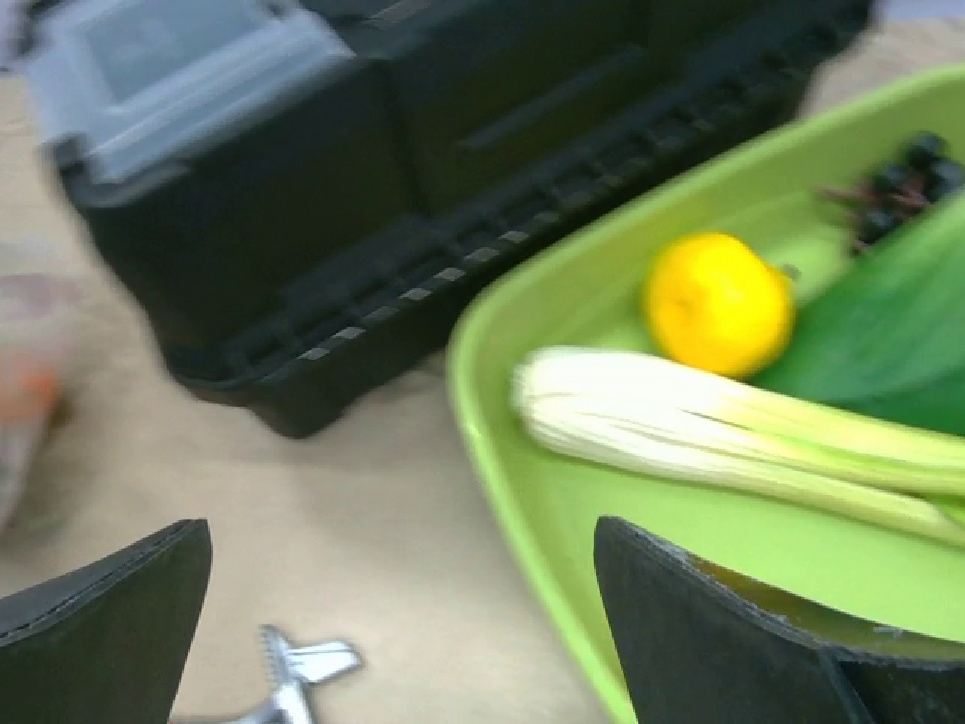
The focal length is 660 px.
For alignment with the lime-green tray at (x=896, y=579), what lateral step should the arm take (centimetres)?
right 22.9 centimetres
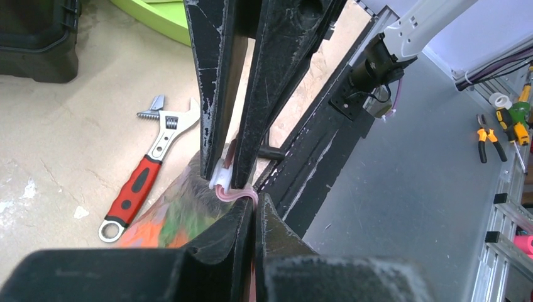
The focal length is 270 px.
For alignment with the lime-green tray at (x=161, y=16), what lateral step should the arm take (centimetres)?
left 16.3 centimetres
